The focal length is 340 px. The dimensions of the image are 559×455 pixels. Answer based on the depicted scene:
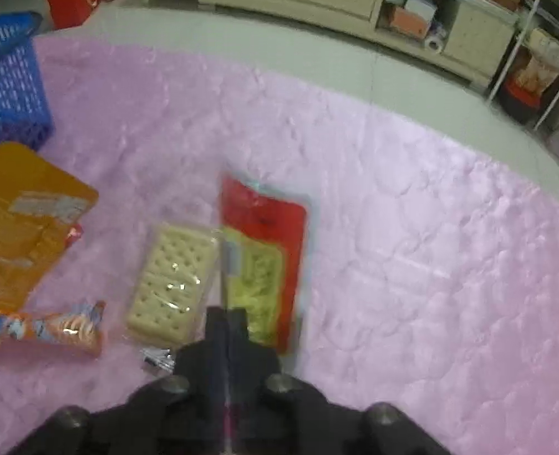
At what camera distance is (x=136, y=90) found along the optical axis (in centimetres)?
33.5

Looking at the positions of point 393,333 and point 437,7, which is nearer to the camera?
point 393,333

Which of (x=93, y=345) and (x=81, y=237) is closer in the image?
(x=93, y=345)

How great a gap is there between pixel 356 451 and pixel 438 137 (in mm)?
367

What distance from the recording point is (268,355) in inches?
3.88

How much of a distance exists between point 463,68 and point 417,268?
4.664 ft

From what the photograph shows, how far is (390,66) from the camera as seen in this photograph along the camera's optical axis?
1253 mm

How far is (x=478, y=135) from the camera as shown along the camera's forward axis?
1121 millimetres

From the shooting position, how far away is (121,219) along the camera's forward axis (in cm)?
24.8

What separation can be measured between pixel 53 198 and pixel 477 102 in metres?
1.58

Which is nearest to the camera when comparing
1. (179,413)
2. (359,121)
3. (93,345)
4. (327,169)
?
(179,413)

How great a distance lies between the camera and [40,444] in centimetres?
4.7

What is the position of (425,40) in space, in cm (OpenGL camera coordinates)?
(65.9, 78.7, -120.8)

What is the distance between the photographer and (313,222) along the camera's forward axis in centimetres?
27.0

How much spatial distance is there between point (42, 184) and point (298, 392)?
4.75 inches

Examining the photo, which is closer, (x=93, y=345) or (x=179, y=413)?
(x=179, y=413)

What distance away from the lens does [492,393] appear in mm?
209

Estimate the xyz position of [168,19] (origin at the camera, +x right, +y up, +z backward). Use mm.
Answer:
(-474, 964, -1289)

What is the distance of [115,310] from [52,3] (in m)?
1.72

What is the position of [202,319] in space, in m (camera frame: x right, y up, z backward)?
(-0.050, -0.061, -0.216)

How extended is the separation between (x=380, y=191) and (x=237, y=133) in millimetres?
143

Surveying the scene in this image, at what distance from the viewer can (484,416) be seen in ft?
0.65

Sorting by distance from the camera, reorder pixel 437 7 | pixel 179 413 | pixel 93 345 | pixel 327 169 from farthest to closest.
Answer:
pixel 437 7
pixel 327 169
pixel 93 345
pixel 179 413
